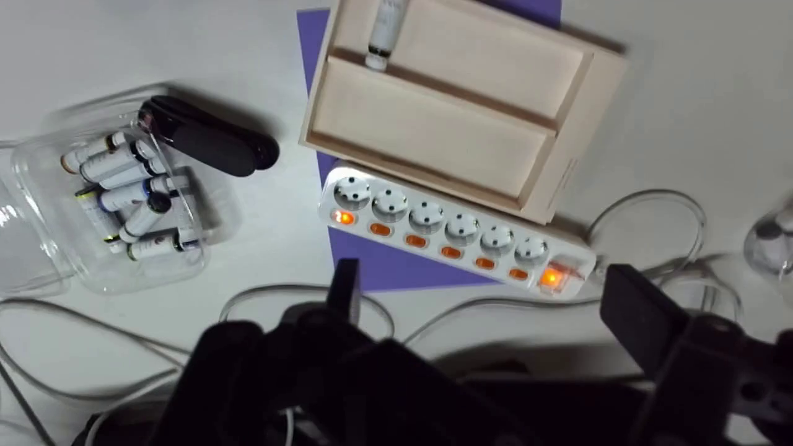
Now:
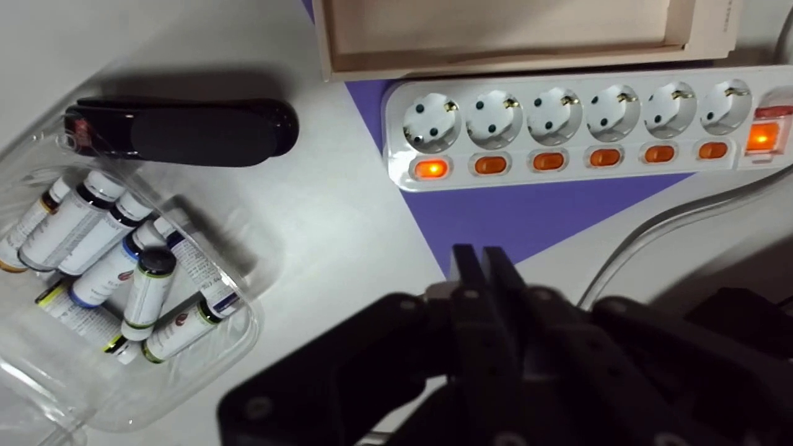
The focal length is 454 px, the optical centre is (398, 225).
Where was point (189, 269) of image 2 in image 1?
[177, 215]
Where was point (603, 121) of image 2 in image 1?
[461, 231]
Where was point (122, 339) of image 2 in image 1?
[118, 237]
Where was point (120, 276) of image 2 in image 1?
[133, 201]
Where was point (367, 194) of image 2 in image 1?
[305, 212]
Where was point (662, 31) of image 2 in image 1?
[518, 193]
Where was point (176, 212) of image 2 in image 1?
[182, 178]
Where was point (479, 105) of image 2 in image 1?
[388, 192]
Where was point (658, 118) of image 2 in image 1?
[495, 242]
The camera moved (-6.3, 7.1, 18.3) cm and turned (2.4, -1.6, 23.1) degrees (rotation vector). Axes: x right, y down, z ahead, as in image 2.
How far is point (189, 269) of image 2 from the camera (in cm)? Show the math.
Same point in image 1: (177, 215)
Lens distortion: small
With the camera's turn undone = (177, 215) rotated by (-2.4, 1.6, -23.1) degrees = (209, 318)
Shift in y = 318 − 269 = 49 px
Pixels from centre = 318 − 225 = 93 px
Depth = (focal length × move down − pixels from centre × move ahead) ÷ shift = (454 × 7.1 − 93 × 18.3) ÷ 49 = (3223.4 − 1701.9) ÷ 49 = 1521.5 ÷ 49 = 31.1 cm
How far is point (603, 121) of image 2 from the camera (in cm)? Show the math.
Same point in image 1: (461, 231)
Lens distortion: small
With the camera's turn undone = (461, 231) rotated by (-2.4, 1.6, -23.1) degrees = (475, 222)
Shift in x = 475 − 603 = -128 px
Pixels from centre = 475 − 398 = 77 px
Depth = (focal length × move right − pixels from centre × move ahead) ÷ shift = (454 × (-6.3) − 77 × 18.3) ÷ (-128) = (-2860.2 − 1409.1) ÷ (-128) = -4269.3 ÷ (-128) = 33.4 cm
